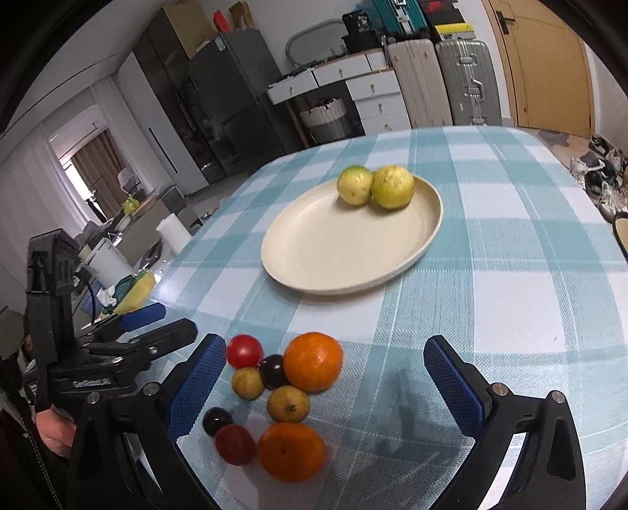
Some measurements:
The camera sees the point at (259,285) at a depth of 0.3 metres.
The distance between the lens and the point at (199,146) is 2.2 metres.
How much farther the point at (402,104) is than the point at (428,209) from the camera: 1.0 metres.
The segment joining the point at (259,285) and the point at (167,156) has a length of 3.3 metres.
The Euclidean distance from the point at (428,209) to the point at (353,85) measures 1.6 metres.
The camera sees the point at (353,85) at a depth of 1.2 metres.
The direct distance between the point at (199,146) and the point at (281,330) works out to 2.8 metres.
The distance from the camera to the point at (281,330) comes out to 0.2 metres.
